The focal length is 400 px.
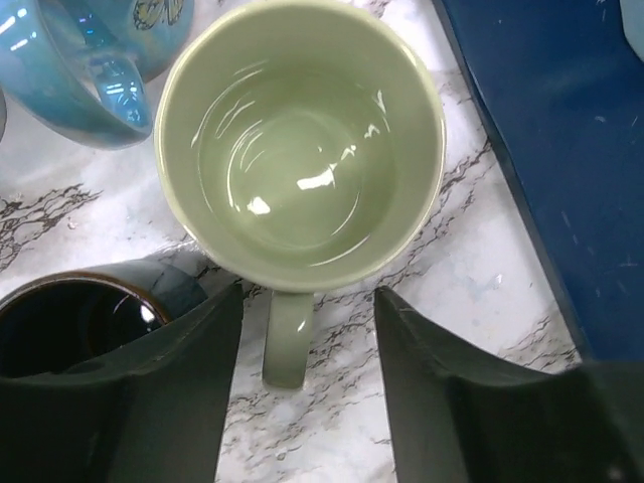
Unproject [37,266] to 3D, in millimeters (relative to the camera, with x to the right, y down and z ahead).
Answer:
(-140, 10, 191)

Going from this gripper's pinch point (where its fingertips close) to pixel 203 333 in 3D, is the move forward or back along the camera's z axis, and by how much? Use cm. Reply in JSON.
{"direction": "back", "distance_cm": 4.7}

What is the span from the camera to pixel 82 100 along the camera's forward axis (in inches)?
4.37

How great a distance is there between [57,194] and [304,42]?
144 millimetres

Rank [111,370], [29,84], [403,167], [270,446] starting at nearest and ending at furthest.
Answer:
[111,370], [29,84], [403,167], [270,446]

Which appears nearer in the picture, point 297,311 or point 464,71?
point 297,311

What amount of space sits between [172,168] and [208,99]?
3.2 centimetres

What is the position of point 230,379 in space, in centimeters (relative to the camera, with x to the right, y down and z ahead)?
(-3.1, 4.4, 13.0)

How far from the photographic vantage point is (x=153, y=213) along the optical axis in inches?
7.72

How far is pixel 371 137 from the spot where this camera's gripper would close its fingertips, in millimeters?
69

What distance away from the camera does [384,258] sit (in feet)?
0.390

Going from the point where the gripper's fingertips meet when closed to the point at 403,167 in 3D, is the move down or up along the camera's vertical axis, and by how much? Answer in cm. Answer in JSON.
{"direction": "up", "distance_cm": 4.7}

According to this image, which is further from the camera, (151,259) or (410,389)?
(151,259)

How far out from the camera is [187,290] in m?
0.163

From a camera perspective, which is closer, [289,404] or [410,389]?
[410,389]

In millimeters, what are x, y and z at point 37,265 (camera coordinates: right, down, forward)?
(-140, 9, 191)

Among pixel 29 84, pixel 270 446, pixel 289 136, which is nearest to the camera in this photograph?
pixel 29 84

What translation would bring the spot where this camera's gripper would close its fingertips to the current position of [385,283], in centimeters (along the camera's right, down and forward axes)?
(3.9, 0.1, 6.1)

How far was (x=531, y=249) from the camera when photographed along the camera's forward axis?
0.218 metres

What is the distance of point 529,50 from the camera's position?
0.214 meters

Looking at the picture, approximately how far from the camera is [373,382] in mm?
211

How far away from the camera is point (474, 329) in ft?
0.709

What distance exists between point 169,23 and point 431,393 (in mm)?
181

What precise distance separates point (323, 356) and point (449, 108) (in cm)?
14.9

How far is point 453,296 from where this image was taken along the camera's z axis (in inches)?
8.43

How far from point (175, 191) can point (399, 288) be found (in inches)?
5.28

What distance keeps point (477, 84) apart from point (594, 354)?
0.537 ft
